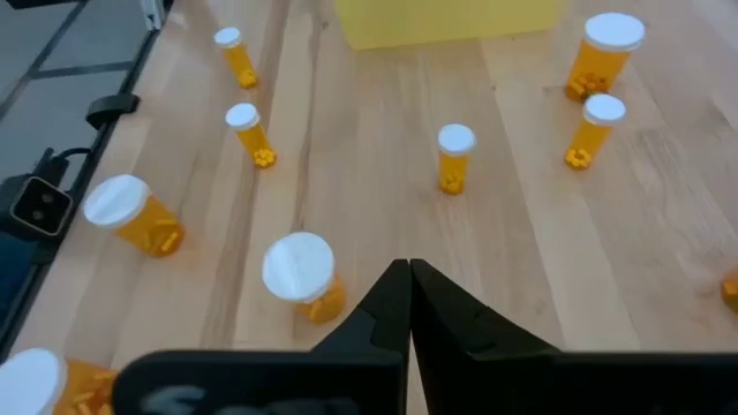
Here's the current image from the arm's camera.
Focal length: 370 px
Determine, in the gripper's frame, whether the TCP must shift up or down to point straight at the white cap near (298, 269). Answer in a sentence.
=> To aim directly at the white cap near (298, 269), the end effector must shift, in its own frame, down.
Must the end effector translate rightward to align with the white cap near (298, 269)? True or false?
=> false
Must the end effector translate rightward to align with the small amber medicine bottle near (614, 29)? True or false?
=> true
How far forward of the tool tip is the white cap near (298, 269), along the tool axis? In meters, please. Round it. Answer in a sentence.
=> The along-axis distance from the fingertips to the white cap near (298, 269) works out to 0.10 m.
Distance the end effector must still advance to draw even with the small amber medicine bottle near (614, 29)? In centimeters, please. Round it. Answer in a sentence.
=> The fingertips would draw even with the small amber medicine bottle near (614, 29) after a forward move of 24 cm.
